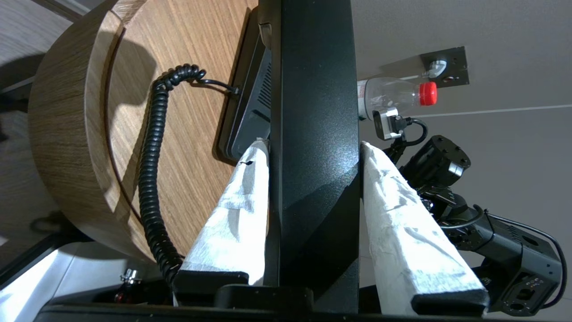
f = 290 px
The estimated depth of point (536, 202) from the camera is 732 mm.
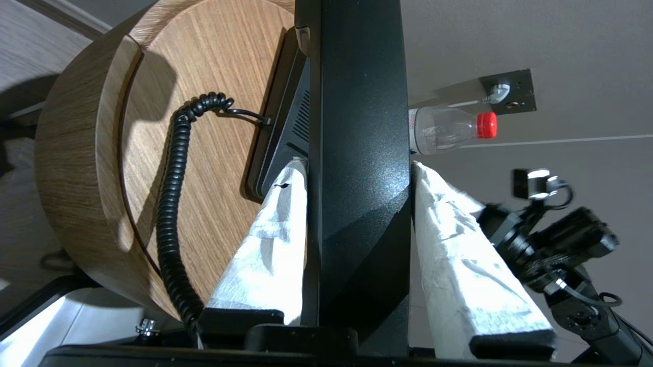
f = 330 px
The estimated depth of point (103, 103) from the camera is 250 mm.
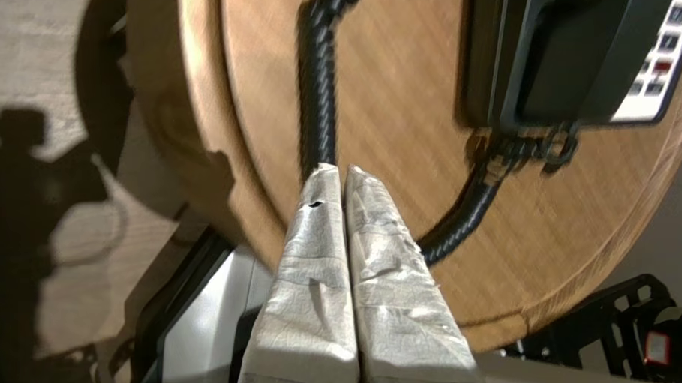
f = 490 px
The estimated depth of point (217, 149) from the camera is 214 mm.
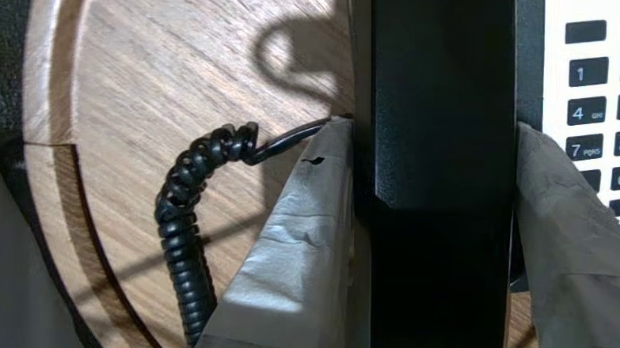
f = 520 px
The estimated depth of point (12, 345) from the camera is 506 mm.
